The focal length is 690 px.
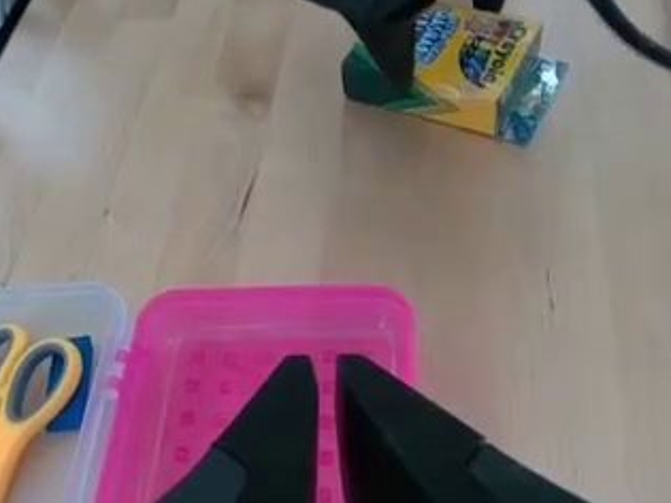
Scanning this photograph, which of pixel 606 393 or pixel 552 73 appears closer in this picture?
pixel 606 393

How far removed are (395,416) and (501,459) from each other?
0.014 m

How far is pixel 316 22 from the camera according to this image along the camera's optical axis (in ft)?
1.619

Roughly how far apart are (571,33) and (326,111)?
16.2 centimetres

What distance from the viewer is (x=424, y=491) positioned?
0.221 ft

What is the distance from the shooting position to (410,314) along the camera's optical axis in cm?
34.5

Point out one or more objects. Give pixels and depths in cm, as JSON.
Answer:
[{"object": "small blue eraser", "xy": [79, 403], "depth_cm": 33.7}]

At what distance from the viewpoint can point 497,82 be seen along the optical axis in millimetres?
397

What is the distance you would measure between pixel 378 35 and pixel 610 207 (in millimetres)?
150

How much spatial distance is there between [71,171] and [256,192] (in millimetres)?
131

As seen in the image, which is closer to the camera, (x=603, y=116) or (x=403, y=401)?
(x=403, y=401)

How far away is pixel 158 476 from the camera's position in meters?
0.311

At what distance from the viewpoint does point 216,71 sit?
47.7 centimetres

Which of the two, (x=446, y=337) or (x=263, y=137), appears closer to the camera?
(x=446, y=337)

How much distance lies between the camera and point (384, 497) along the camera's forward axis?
82 millimetres

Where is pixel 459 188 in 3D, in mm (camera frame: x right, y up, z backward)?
(67, 35, -393)

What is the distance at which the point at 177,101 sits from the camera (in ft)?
1.521

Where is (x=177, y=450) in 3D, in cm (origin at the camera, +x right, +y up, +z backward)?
(-7.5, -9.5, -31.8)
